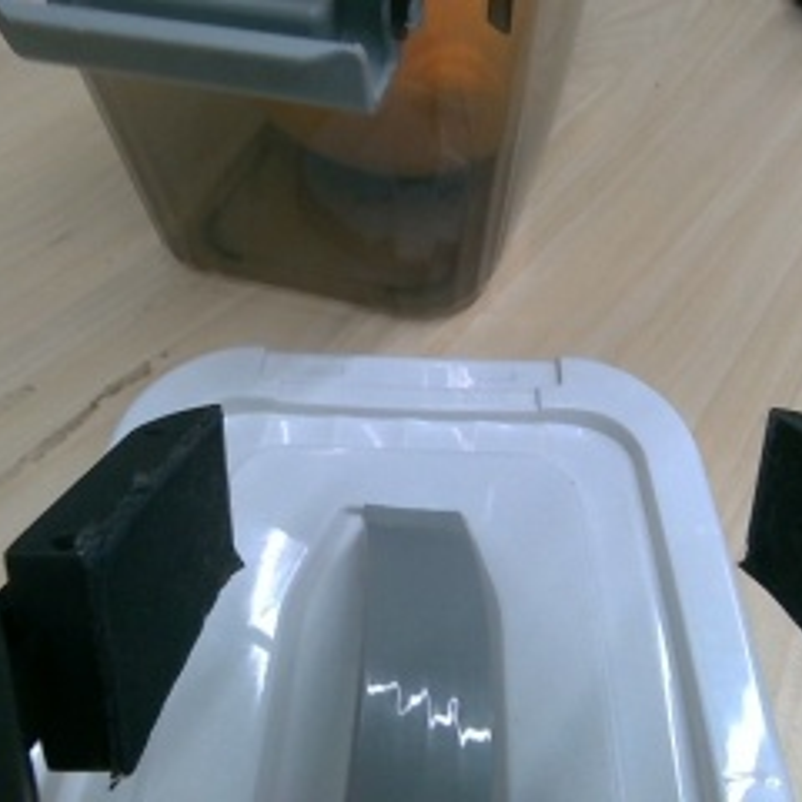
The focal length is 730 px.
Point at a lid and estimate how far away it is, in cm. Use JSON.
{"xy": [305, 51], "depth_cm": 14.6}
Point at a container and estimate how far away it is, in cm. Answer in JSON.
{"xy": [272, 78], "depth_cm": 15.2}
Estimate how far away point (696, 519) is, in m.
0.193
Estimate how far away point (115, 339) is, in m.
0.249
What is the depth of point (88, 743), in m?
0.068
